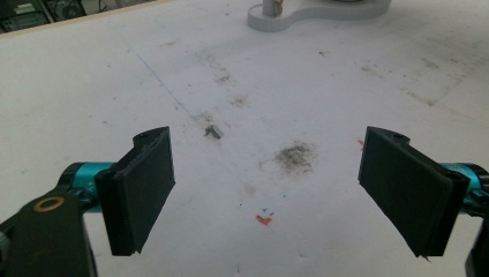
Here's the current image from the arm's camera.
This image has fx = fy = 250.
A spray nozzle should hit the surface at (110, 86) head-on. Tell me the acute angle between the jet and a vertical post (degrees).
approximately 0 deg

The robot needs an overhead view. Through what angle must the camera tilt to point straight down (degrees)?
approximately 43 deg

